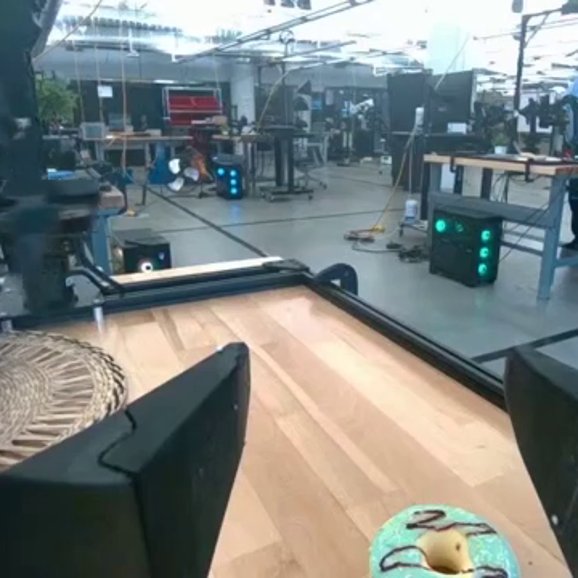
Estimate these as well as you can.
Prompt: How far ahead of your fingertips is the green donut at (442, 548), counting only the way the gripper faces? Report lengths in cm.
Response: 12.6

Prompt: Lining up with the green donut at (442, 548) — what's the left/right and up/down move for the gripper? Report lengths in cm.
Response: right: 5.3 / down: 18.4

